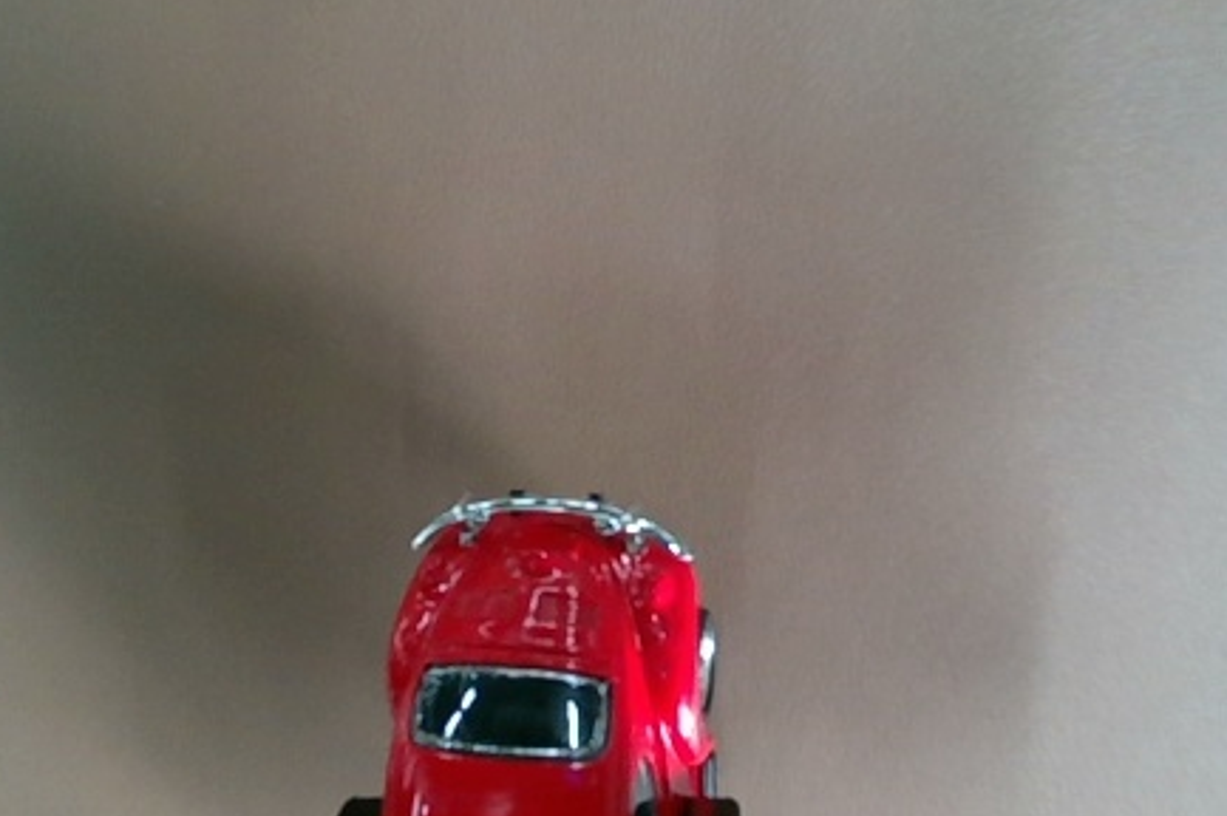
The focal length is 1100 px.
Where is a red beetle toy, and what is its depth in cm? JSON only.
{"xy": [551, 650], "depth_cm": 13.4}
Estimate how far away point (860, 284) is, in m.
0.159
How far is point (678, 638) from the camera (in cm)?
14.7
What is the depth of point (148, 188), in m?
0.180
